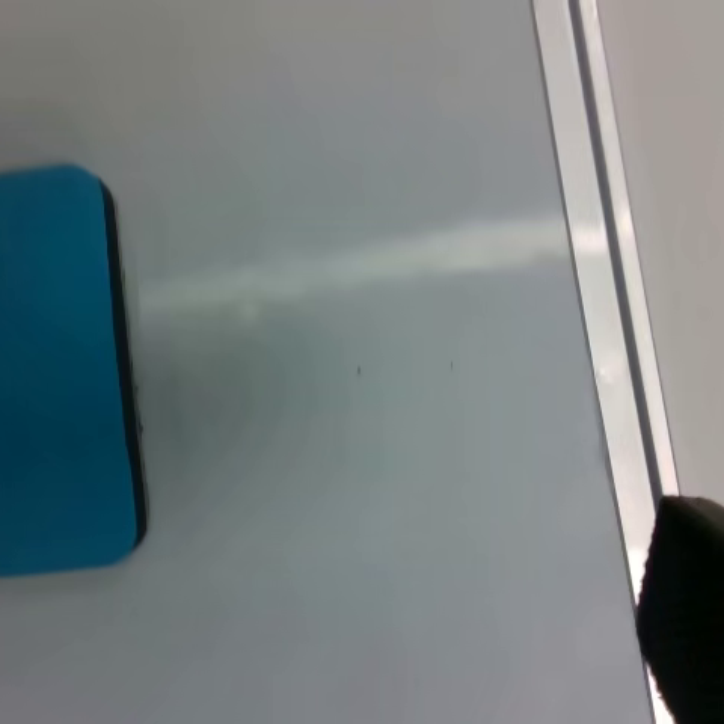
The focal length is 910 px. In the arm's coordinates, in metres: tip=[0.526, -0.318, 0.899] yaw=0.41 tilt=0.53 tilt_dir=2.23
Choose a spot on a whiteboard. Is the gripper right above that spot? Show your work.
Whiteboard: at (275, 635)
Where the gripper would land: (351, 537)
Gap right in the picture ≈ -0.022 m
Gap up in the picture ≈ -0.026 m
Picture right, in the arm's axes = (cos(yaw), sin(yaw)) = (cos(0.41), sin(0.41)) = (0.917, 0.399)
Picture up, in the arm's axes = (-sin(yaw), cos(yaw)) = (-0.399, 0.917)
Move = gap right * picture right + gap up * picture up = -0.022 * (0.917, 0.399) + (-0.026) * (-0.399, 0.917) = (-0.010, -0.033) m
New position = tip + move = (0.526, -0.318) + (-0.010, -0.033) = (0.516, -0.351) m
Length of the move = sqrt((-0.010)^2 + (-0.033)^2) = 0.034 m
Lined up (within 0.02 m)? 0.034 >= 0.02, so no
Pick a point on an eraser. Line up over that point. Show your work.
Eraser: at (42, 370)
Where the gripper would land: (351, 537)
Gap right in the picture ≈ -0.086 m
Gap up in the picture ≈ 0.047 m
Picture right, in the arm's axes = (cos(yaw), sin(yaw)) = (cos(0.41), sin(0.41)) = (0.917, 0.399)
Picture up, in the arm's axes = (-sin(yaw), cos(yaw)) = (-0.399, 0.917)
Move = gap right * picture right + gap up * picture up = -0.086 * (0.917, 0.399) + 0.047 * (-0.399, 0.917) = (-0.098, 0.009) m
New position = tip + move = (0.526, -0.318) + (-0.098, 0.009) = (0.428, -0.309) m
Length of the move = sqrt((-0.098)^2 + 0.009^2) = 0.098 m
Already lined up (within 0.02 m)? 0.098 >= 0.02, so no
